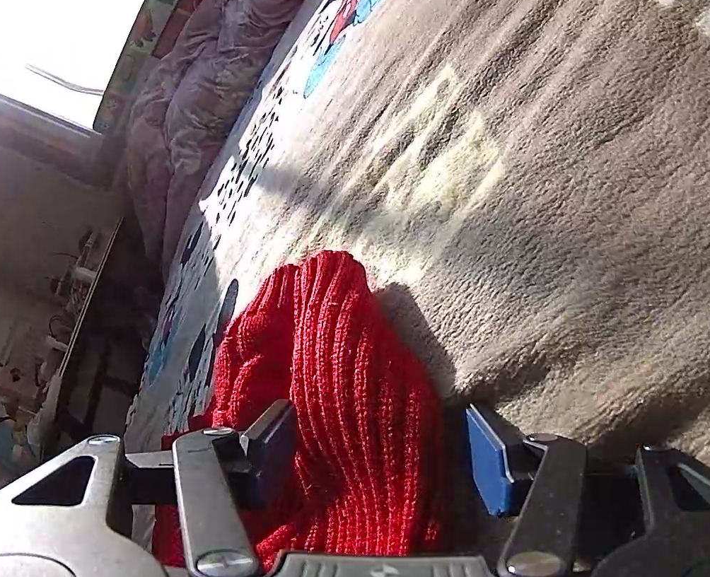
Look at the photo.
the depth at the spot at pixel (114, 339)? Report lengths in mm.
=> It's 2119 mm away.
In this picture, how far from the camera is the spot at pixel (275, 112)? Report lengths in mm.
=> 705 mm or so.
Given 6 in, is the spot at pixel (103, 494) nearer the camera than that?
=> yes
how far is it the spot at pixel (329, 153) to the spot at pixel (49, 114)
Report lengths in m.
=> Just about 1.704 m.
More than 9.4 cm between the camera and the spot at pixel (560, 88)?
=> yes
